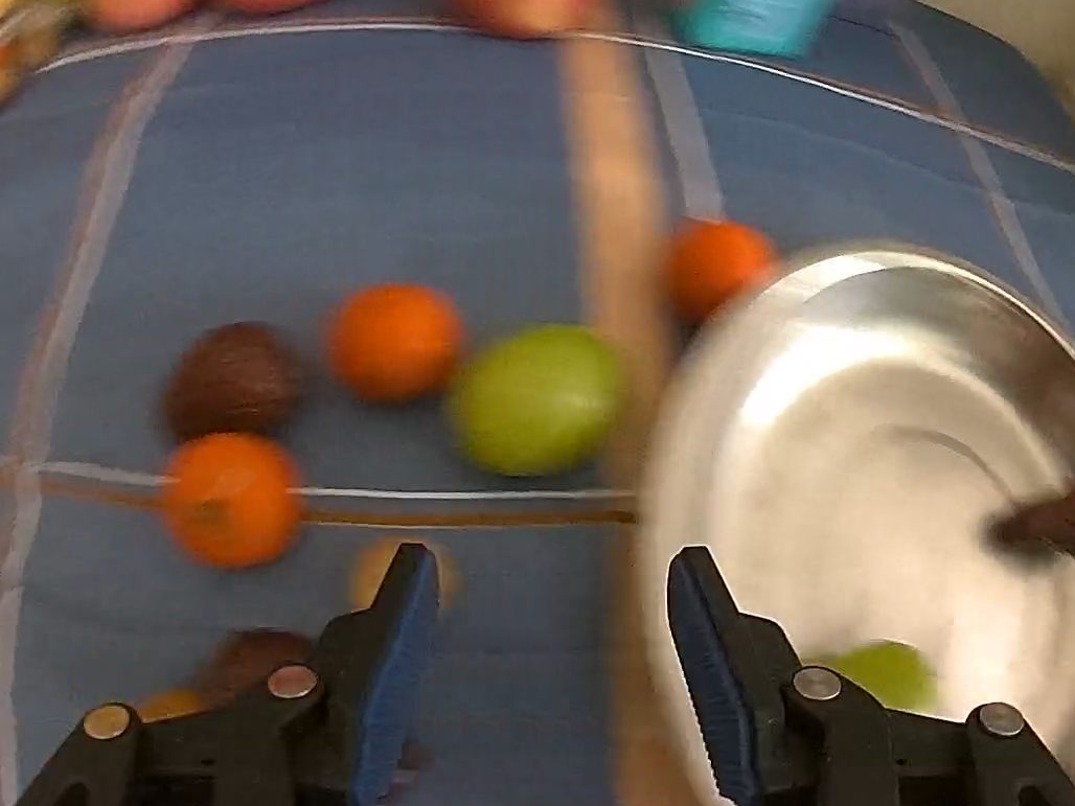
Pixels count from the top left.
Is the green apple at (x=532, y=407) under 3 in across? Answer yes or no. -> Yes
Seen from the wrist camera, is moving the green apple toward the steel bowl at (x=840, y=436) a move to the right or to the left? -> right
